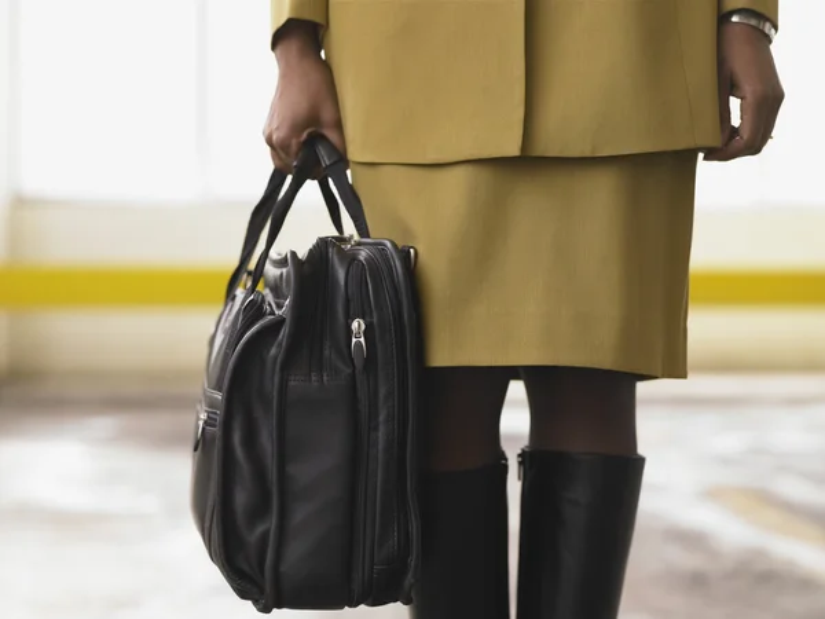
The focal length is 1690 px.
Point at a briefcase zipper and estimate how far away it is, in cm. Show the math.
Position in the image: (363, 431)
Edge pixels: (358, 263), (360, 601)
Size in pixels = sqrt((360 - 358)**2 + (601 - 263)**2) = 338 px
Real size ~ 36.8 cm
Depth = focal length * real size / size in pixels = 1690 * 36.8 / 338 = 184.0 cm
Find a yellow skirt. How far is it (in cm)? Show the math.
Position in the image: (545, 256)
Edge pixels: (371, 229), (685, 281)
Size in pixels = sqrt((685 - 371)**2 + (281 - 229)**2) = 318 px
Real size ~ 34.8 cm
Depth = focal length * real size / size in pixels = 1690 * 34.8 / 318 = 184.9 cm
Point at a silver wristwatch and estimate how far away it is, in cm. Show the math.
Position in the image: (752, 21)
Edge pixels: (726, 13), (776, 30)
Size in pixels = sqrt((776 - 726)**2 + (30 - 13)**2) = 53 px
Real size ~ 5.8 cm
Depth = focal length * real size / size in pixels = 1690 * 5.8 / 53 = 184.9 cm
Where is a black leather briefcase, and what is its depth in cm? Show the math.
Position in the image: (311, 414)
Edge pixels: (307, 608), (319, 138)
Size in pixels = sqrt((319 - 307)**2 + (608 - 138)**2) = 470 px
Real size ~ 51.4 cm
Depth = focal length * real size / size in pixels = 1690 * 51.4 / 470 = 184.8 cm
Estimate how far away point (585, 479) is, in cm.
192.5
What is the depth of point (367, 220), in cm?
193.4
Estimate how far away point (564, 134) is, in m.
1.83
